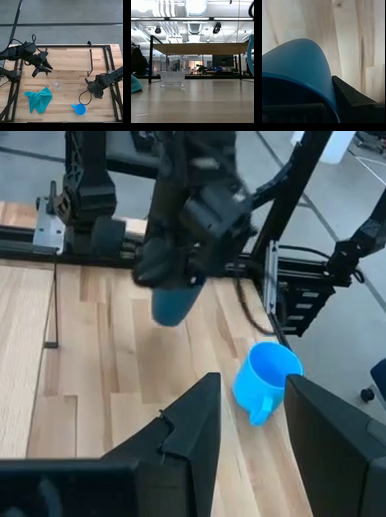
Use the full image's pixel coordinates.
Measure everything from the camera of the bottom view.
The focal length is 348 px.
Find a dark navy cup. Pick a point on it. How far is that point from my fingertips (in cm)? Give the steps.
Where the fingertips would meet: pixel (255, 388), depth ≈ 11.0 cm
Dark navy cup: pixel (175, 302), depth ≈ 49.1 cm
Ahead = object depth - fingertip depth = 49.1 - 11.0 = 38.1 cm
Right of the fingertips ≈ -7.7 cm
Down from the fingertips ≈ -5.5 cm
Total distance = √(ahead² + right² + down²) = √(38.1² + (-7.7)² + (-5.5)²) = 39.3 cm
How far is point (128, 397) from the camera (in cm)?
50.8
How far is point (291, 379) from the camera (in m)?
0.10
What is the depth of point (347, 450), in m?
0.06
